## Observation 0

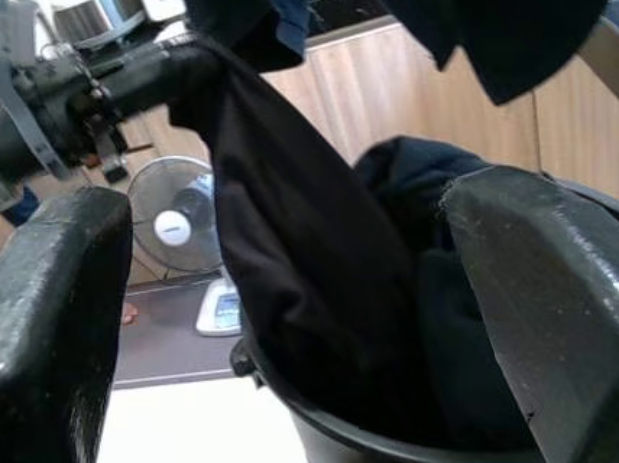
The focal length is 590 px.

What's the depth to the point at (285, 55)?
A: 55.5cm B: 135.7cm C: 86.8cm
A

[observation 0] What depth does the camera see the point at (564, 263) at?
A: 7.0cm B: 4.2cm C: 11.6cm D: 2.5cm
A

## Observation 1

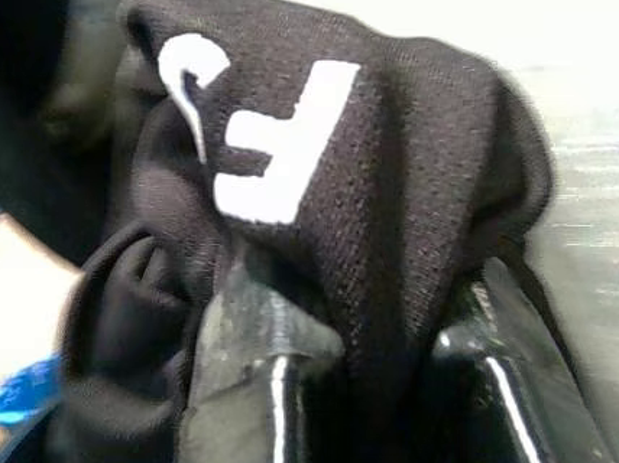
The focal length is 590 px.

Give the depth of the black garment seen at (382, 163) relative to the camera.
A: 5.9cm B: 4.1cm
A

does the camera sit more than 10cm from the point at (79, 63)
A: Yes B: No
A

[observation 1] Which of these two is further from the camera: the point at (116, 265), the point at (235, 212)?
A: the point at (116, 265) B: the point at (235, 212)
A

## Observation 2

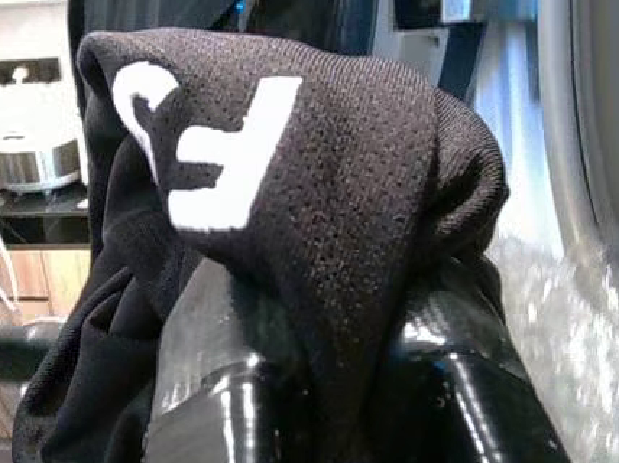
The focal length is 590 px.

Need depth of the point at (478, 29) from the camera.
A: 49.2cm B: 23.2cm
B

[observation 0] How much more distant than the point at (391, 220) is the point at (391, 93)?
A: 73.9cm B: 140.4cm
A

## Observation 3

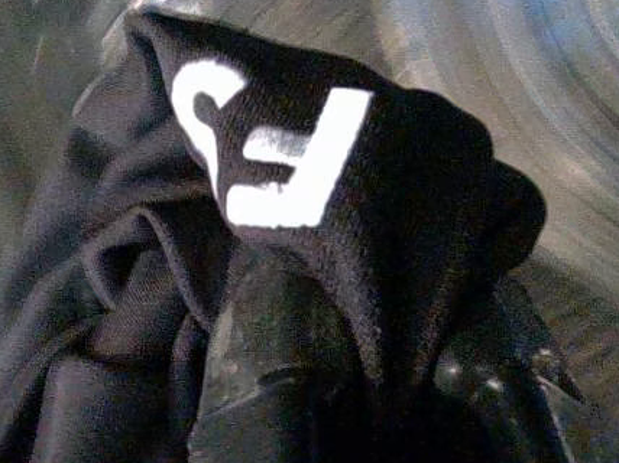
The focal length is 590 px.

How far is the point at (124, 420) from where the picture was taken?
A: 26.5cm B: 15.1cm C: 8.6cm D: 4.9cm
C

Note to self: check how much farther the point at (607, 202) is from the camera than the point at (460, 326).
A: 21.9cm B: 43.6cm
B

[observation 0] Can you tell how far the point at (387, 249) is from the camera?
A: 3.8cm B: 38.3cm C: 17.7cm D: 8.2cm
B

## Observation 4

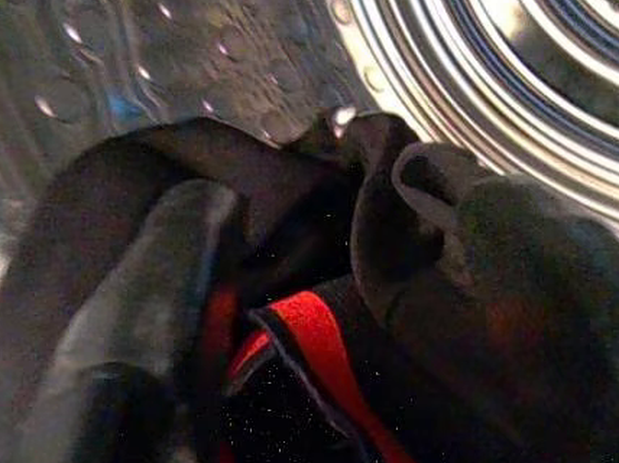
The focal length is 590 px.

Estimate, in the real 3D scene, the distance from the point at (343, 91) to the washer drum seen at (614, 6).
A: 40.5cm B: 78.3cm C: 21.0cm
C

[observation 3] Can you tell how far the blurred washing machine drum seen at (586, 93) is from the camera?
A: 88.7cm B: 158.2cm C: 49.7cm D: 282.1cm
C

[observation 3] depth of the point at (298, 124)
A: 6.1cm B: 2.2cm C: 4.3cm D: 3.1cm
A

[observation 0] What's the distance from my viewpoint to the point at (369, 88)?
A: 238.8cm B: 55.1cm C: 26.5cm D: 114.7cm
D

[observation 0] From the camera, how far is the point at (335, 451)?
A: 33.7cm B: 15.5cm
A

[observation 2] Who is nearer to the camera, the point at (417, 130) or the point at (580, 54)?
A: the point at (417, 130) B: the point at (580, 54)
A

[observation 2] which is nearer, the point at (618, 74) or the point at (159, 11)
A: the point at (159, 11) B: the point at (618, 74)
B

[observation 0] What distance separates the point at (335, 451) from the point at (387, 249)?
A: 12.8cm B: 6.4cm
A

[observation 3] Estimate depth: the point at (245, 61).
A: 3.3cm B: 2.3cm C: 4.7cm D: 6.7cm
D

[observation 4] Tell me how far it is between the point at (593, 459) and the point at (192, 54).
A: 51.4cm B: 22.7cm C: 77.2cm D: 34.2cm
D

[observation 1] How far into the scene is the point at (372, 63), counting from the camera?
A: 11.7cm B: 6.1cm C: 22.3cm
B

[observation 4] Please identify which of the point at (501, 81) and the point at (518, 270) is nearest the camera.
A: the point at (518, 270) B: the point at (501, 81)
A

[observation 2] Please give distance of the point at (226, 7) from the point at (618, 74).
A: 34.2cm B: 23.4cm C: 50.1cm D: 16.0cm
D

